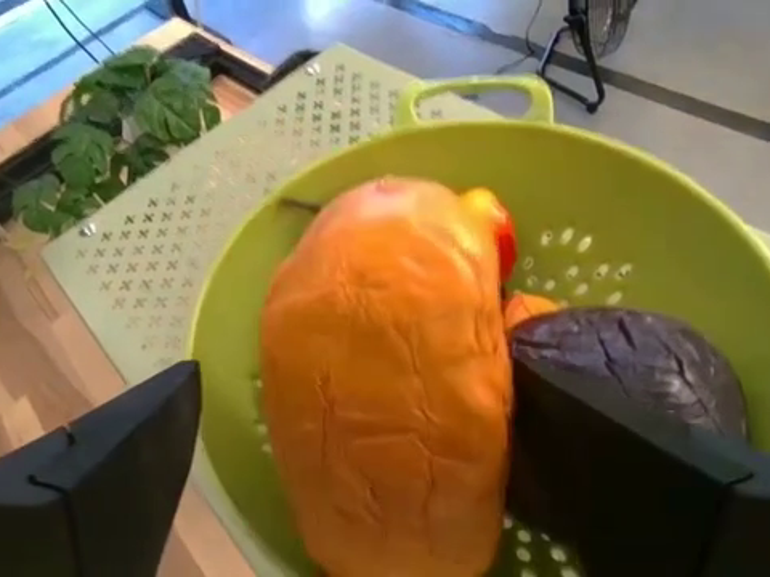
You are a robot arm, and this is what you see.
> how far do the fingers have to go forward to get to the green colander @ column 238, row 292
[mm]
Something like 59 mm.
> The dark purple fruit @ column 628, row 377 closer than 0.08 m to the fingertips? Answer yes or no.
Yes.
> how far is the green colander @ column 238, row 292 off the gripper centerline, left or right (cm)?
Estimate: 3.6 cm to the left.
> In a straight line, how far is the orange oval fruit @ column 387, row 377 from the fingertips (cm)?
Close to 1.8 cm.
